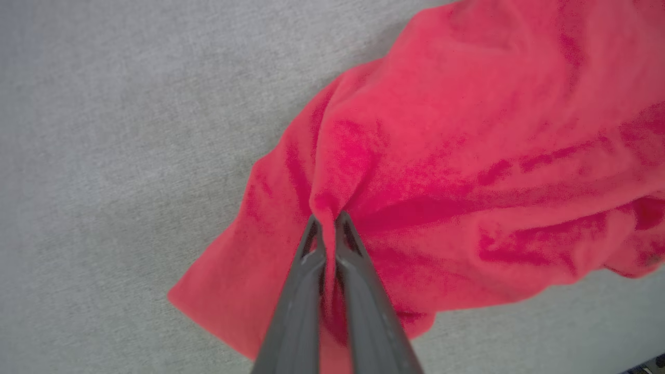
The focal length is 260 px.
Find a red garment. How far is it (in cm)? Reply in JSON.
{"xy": [479, 142], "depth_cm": 13.9}
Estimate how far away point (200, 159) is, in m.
0.15
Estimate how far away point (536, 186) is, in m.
0.14
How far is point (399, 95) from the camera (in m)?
0.13
